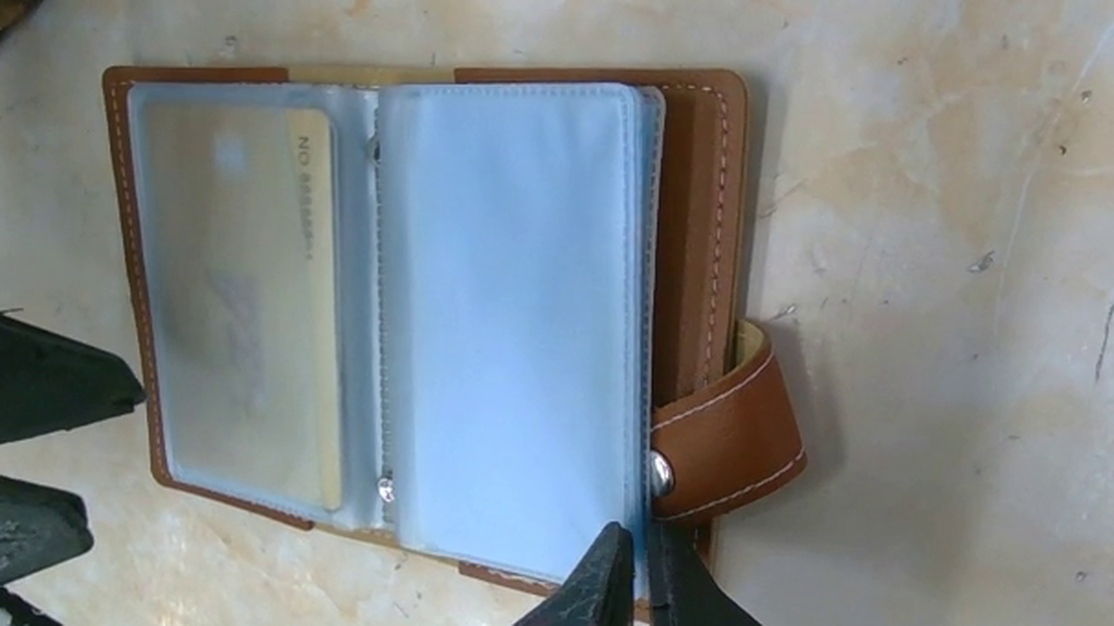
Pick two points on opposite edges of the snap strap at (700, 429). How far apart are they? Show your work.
Actual span ≈ 2.6 cm
Endpoints: (652, 446), (789, 398)
Span in pixels = √((789 - 652)² + (446 - 398)²) = 145 px
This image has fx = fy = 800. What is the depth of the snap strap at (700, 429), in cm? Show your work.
Depth = focal length · actual span / span in pixels = 800 · 2.6 / 145 = 14.3 cm
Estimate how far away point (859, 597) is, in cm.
14.6
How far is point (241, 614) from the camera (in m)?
0.219
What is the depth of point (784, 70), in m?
0.131
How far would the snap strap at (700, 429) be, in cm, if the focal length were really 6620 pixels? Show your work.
Depth = focal length · actual span / span in pixels = 6620 · 2.6 / 145 = 118.7 cm
